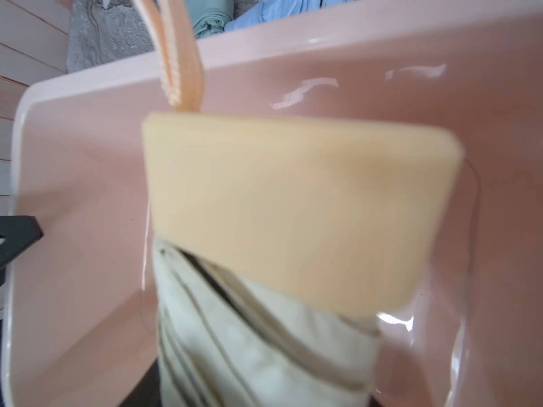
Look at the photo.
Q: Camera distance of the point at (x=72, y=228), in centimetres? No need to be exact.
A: 18
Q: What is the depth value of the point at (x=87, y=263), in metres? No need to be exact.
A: 0.19
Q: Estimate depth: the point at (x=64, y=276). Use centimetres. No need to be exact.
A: 18
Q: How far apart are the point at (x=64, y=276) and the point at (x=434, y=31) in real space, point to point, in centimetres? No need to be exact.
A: 26
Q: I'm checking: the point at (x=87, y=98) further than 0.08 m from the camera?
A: yes
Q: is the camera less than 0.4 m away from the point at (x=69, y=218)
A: yes
